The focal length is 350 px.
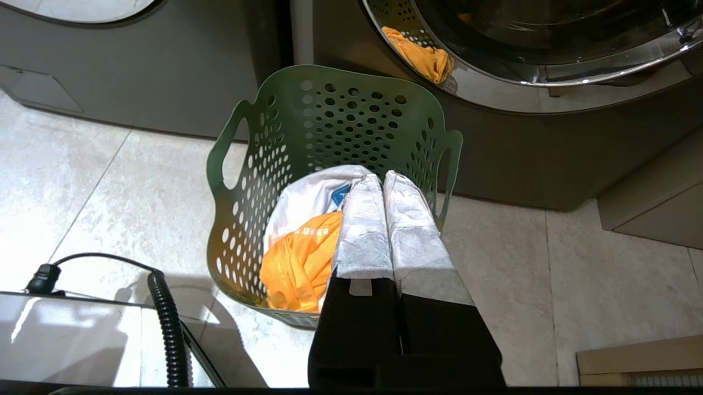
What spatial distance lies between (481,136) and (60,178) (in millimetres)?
883

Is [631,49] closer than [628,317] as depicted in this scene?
Yes

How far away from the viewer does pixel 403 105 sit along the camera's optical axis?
1.960 ft

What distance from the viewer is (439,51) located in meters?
0.486

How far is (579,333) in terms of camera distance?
2.398 ft

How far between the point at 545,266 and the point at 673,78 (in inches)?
17.58

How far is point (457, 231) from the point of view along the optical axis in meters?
0.797

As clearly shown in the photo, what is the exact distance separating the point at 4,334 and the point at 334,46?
55.4 centimetres

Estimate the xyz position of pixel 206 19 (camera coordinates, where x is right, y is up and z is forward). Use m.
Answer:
(-0.233, 0.280, 0.551)

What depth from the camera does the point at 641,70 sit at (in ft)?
1.498

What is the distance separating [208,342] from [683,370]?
0.728m

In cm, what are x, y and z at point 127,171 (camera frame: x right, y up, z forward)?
(-51.3, 5.9, 78.9)

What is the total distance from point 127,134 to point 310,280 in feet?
1.951

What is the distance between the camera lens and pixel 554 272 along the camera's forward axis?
78.3 cm

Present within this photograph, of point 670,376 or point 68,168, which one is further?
point 68,168

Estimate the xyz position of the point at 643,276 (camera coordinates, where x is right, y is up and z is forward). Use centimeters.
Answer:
(64.7, -17.7, 79.5)

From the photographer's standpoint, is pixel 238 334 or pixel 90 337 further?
pixel 238 334

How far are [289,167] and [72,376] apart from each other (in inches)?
17.52

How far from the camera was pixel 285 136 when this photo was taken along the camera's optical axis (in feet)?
2.125

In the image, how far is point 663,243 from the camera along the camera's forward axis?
2.734 feet

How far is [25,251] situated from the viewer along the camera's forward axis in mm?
687
